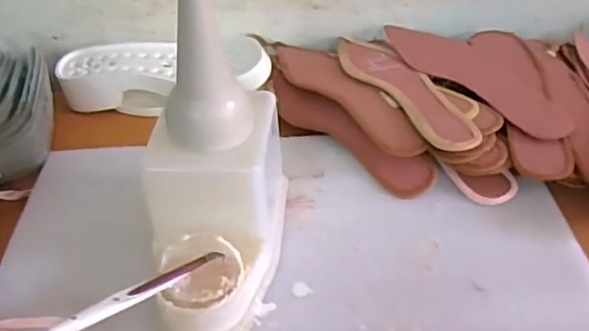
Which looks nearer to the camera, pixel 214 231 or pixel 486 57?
pixel 214 231

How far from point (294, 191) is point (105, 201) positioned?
21.4cm

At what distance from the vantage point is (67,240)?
59.2 centimetres

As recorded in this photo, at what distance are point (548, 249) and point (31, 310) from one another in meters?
0.464

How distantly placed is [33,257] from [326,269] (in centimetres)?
28.3

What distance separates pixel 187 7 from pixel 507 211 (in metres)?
0.341

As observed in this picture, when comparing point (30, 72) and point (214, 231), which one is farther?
point (30, 72)

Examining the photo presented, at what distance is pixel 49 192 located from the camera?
1.960ft

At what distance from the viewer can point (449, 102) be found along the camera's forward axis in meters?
0.611

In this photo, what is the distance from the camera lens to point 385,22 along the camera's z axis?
2.418ft

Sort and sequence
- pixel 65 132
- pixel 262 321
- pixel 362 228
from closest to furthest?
1. pixel 262 321
2. pixel 362 228
3. pixel 65 132

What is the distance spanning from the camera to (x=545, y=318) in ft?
1.486

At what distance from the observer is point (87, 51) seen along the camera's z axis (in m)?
0.725

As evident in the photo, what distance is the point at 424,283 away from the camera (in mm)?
488

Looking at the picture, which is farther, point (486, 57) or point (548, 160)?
point (486, 57)

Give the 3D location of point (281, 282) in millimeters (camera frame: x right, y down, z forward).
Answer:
(-11, 99, 494)

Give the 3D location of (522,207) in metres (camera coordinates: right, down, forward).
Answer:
(0.213, 0.040, 0.543)

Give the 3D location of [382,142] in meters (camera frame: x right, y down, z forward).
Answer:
(0.088, -0.023, 0.580)

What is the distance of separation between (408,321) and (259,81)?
336 millimetres

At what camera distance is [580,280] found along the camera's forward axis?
0.477 meters

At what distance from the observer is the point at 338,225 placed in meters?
0.542

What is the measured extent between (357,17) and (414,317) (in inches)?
16.20

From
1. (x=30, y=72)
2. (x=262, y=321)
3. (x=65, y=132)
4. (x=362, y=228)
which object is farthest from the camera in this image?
(x=65, y=132)
